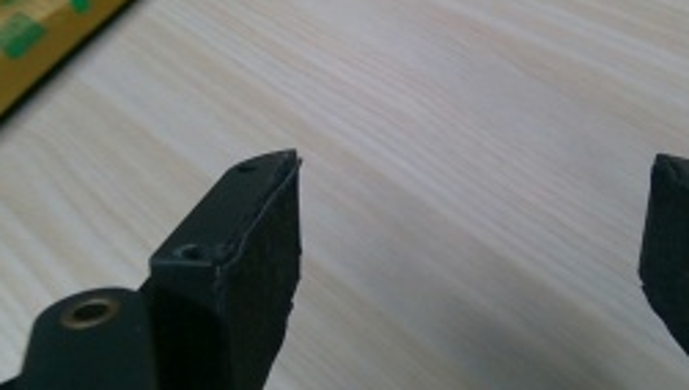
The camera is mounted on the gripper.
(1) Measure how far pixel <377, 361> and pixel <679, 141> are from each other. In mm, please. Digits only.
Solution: 89
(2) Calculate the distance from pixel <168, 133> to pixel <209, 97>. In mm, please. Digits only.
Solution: 15
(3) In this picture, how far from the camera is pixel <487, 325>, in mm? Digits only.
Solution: 132
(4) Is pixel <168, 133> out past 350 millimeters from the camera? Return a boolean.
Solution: False
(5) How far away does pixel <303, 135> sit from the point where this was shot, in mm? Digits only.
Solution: 163
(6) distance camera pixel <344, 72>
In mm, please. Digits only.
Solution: 169
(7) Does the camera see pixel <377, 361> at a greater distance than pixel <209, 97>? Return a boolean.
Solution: False
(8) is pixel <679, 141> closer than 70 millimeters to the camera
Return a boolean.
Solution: False
